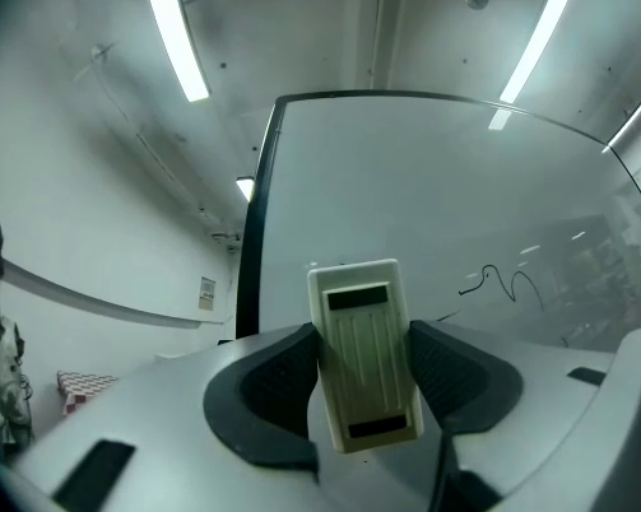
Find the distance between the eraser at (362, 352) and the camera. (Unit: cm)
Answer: 9.6
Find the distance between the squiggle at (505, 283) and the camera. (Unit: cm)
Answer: 13.0
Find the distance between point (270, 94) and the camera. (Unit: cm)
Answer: 167.6
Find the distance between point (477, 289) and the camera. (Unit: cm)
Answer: 13.5
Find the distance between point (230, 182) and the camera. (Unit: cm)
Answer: 280.3
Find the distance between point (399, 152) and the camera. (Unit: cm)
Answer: 20.2
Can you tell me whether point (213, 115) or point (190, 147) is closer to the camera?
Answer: point (213, 115)
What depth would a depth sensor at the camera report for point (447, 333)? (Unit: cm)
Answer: 6.8
